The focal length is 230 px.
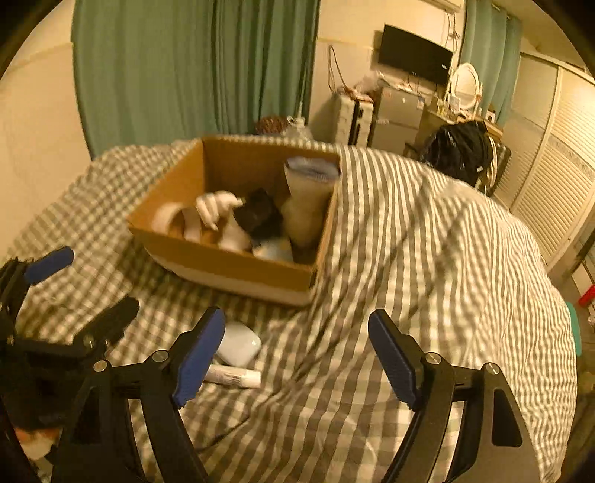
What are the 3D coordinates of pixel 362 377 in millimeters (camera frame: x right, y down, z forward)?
(52, 102, 157)

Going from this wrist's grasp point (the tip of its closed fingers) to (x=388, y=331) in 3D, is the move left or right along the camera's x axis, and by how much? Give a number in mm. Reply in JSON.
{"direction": "right", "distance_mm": 39}

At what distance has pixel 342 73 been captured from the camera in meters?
1.610

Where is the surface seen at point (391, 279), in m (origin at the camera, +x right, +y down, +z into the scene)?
(0.108, 0.035, 0.246)

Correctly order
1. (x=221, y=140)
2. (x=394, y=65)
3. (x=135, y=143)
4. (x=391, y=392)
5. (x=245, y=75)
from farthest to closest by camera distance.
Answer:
1. (x=245, y=75)
2. (x=394, y=65)
3. (x=135, y=143)
4. (x=221, y=140)
5. (x=391, y=392)

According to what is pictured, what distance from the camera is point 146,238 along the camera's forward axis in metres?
0.215

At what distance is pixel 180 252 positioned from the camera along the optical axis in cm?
21.5

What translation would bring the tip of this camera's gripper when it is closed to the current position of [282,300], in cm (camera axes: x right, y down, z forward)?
(-1.7, 2.1, 12.5)

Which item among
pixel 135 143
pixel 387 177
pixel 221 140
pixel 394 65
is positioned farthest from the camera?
pixel 394 65

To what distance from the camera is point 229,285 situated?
24.6cm

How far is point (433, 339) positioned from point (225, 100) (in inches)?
93.85

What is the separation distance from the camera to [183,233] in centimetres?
31.5

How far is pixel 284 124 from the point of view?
2.029 meters

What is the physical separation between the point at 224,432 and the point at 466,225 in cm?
42.2

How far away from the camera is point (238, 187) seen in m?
0.377

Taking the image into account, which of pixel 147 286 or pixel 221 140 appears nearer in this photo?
pixel 147 286

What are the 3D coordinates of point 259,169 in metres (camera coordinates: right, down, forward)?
(-0.058, -0.123, 0.340)

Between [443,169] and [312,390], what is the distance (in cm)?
144.0

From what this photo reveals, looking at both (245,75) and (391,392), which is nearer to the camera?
(391,392)

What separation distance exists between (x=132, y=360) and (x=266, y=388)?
0.517ft

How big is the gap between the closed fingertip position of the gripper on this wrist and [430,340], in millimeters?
120

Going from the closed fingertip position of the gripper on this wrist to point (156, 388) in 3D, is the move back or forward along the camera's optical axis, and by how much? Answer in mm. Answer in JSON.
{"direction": "back", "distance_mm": 74}

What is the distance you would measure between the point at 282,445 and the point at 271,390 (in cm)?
8.6

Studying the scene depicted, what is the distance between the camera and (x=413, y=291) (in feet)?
0.764

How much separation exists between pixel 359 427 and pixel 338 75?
7.562 ft

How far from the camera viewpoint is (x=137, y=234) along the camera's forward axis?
0.701 feet

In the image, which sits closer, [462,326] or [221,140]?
[462,326]
